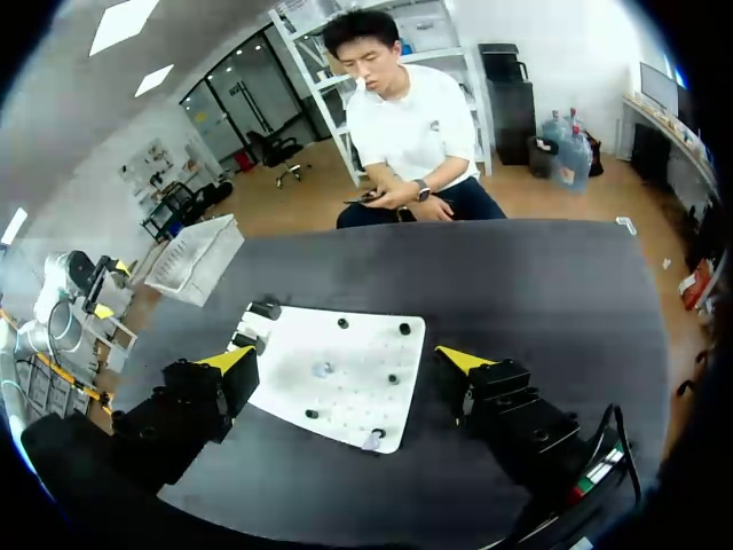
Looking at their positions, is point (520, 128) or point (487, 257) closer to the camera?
point (487, 257)

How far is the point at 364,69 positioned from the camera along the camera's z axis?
498 mm

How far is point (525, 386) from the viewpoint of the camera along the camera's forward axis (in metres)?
0.07

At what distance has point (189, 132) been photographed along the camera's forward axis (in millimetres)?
3496

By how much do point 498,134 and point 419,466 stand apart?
2.10m

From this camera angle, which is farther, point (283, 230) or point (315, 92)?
point (283, 230)

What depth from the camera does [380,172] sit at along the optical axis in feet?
2.70

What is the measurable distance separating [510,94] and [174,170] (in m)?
5.02

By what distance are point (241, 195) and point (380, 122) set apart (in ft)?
10.79

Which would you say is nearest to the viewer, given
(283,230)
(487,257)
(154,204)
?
(487,257)

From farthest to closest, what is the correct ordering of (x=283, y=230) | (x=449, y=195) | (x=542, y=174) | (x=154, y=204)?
1. (x=154, y=204)
2. (x=283, y=230)
3. (x=542, y=174)
4. (x=449, y=195)

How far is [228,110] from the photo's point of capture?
340.7 cm

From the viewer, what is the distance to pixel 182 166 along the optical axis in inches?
138.15

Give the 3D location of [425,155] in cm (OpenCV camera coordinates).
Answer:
(25.7, -39.7, 76.9)

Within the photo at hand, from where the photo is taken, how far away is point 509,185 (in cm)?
145.5

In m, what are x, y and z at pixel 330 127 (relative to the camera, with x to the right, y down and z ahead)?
(-0.182, -1.126, 1.724)

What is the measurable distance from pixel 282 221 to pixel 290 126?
7.944 feet

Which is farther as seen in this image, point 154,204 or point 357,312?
point 154,204

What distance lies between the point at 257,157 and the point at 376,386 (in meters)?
5.00

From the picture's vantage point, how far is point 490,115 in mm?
1438

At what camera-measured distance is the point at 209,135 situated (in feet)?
12.52

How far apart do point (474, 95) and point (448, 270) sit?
71.51 inches

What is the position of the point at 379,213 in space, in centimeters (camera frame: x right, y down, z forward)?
(9.9, -19.9, 88.3)
